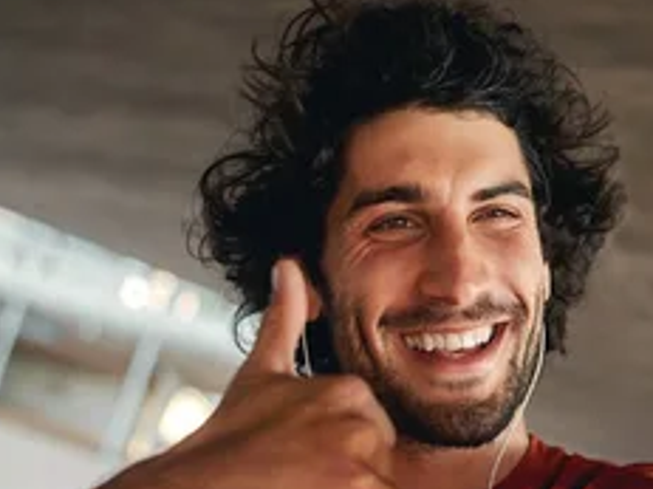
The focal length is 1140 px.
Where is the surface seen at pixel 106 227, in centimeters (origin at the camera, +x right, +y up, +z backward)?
(-175, 13, -963)

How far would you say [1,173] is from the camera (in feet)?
30.4

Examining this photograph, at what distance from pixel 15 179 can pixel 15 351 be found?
1613 cm

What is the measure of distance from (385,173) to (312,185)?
283 mm

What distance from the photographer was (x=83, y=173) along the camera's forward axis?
799cm

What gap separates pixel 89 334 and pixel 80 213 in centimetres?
1240

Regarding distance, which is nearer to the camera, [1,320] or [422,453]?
[422,453]

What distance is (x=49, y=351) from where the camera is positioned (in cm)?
2414

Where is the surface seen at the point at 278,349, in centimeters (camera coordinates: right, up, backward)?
(-5, -12, -127)

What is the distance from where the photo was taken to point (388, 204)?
1.80 m

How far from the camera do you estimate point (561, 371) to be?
725cm

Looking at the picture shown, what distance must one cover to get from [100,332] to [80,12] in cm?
1629

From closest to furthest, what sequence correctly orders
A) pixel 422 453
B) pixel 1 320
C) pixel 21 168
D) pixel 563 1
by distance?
pixel 422 453 < pixel 563 1 < pixel 21 168 < pixel 1 320

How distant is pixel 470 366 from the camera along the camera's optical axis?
1625 millimetres

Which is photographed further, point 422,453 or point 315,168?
point 315,168

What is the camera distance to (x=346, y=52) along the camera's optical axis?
7.18ft

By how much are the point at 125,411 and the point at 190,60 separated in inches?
633

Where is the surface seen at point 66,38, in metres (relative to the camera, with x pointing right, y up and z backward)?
(-1.18, 0.95, -5.54)

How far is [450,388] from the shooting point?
5.33 feet

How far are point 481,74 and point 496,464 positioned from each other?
2.58 ft

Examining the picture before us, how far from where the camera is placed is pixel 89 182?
322 inches

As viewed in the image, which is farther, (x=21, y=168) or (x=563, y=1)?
(x=21, y=168)

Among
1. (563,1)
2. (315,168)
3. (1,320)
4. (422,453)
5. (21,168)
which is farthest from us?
(1,320)
